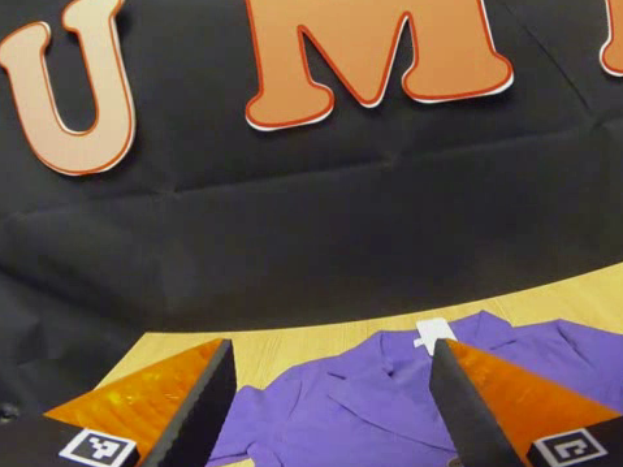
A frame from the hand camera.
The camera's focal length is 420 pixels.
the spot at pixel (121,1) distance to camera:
50 centimetres
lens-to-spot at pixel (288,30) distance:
51 centimetres
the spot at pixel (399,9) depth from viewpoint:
48 centimetres
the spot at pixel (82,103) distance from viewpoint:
60 centimetres
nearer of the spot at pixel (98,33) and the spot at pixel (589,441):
the spot at pixel (589,441)
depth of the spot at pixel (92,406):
10 centimetres
